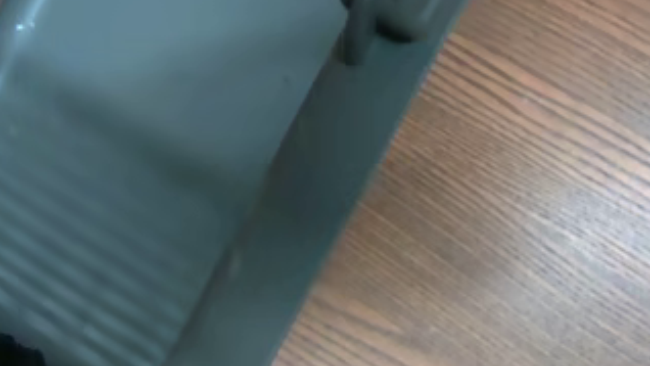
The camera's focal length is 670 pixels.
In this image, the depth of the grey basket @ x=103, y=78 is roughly 39.5 cm.
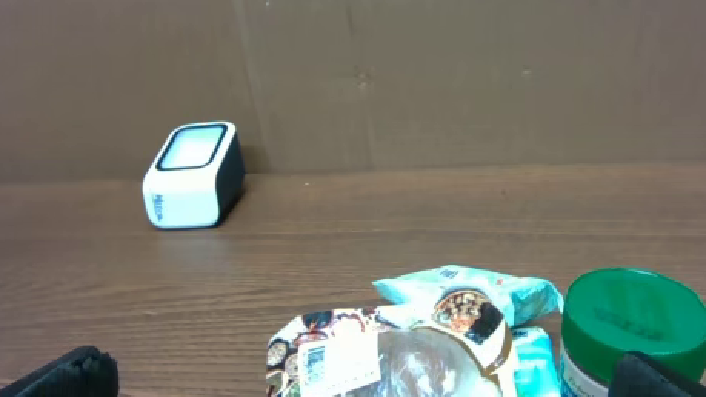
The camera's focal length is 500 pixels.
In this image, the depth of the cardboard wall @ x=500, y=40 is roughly 54.6 cm.
